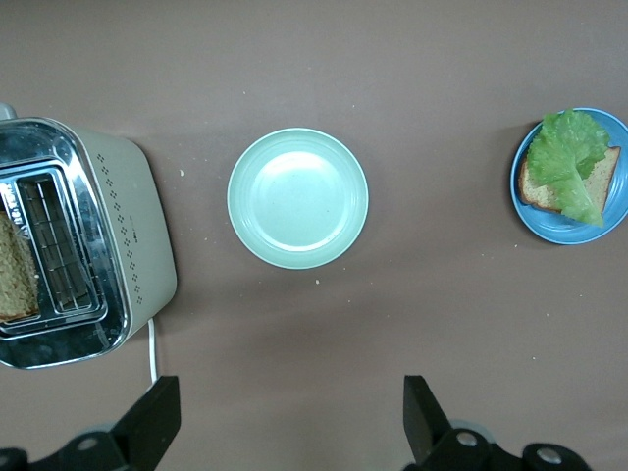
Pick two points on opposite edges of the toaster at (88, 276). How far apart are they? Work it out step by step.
Real size: about 23.8 cm
Opposite edges: (88, 130), (88, 358)
Size in pixels = 358 - 130 = 228 px
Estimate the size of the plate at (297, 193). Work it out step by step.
Real size: about 19.9 cm
Opposite edges: (228, 198), (368, 198)
Size in pixels = 368 - 228 = 140 px
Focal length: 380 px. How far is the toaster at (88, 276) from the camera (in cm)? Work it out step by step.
Distance from the camera = focal length * real size / size in pixels = 380 * 23.8 / 228 = 39.7 cm
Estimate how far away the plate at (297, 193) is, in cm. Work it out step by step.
Distance from the camera = focal length * real size / size in pixels = 380 * 19.9 / 140 = 54.0 cm
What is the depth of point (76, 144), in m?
0.367
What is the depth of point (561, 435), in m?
0.638
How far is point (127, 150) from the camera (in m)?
0.475
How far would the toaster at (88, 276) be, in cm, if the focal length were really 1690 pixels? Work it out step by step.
Distance from the camera = focal length * real size / size in pixels = 1690 * 23.8 / 228 = 176.4 cm
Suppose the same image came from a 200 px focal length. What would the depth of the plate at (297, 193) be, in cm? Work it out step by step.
Distance from the camera = focal length * real size / size in pixels = 200 * 19.9 / 140 = 28.4 cm
